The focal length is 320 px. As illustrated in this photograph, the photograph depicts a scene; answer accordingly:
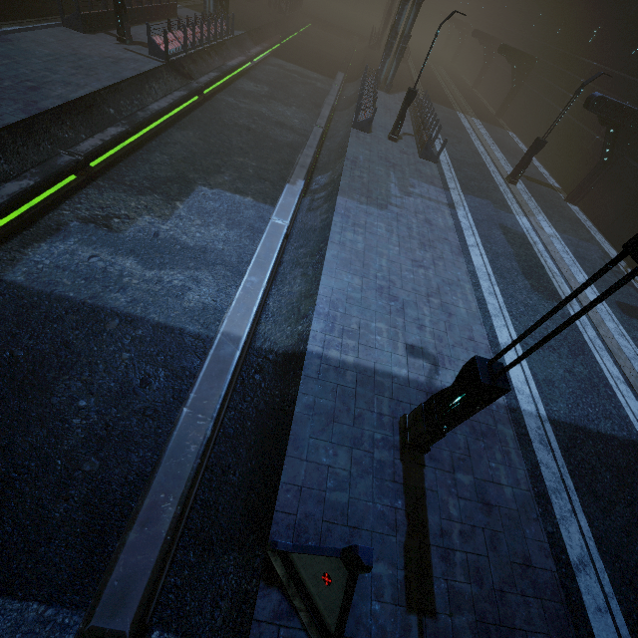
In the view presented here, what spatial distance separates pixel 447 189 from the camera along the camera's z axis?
15547 millimetres

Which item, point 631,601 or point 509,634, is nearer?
point 509,634

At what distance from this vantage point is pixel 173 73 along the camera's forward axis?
1688cm

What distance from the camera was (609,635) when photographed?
508 cm

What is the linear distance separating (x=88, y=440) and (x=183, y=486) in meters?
2.20

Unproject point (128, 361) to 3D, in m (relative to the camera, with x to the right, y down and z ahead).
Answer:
(-4.16, 0.92, 6.95)

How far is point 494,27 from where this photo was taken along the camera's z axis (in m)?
40.0

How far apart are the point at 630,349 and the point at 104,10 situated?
93.0ft

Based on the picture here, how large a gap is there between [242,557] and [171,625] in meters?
1.22

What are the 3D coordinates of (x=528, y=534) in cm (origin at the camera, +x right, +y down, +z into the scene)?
(380, 390, 577)

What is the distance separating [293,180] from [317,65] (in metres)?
25.3

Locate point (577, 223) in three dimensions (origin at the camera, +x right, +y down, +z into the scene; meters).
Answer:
(14.24, -5.24, 17.56)

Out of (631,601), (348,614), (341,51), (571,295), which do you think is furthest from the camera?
(341,51)

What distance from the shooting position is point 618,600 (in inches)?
215

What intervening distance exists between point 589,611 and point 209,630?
6.02m

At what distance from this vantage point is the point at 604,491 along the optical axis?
680cm

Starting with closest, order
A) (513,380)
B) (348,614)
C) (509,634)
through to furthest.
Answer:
(348,614) → (509,634) → (513,380)

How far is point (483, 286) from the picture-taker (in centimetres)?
1077

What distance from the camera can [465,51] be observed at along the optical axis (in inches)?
1944

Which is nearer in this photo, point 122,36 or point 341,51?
point 122,36

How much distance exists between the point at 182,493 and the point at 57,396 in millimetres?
3329

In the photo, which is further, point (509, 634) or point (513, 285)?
point (513, 285)

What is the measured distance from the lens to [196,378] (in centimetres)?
635
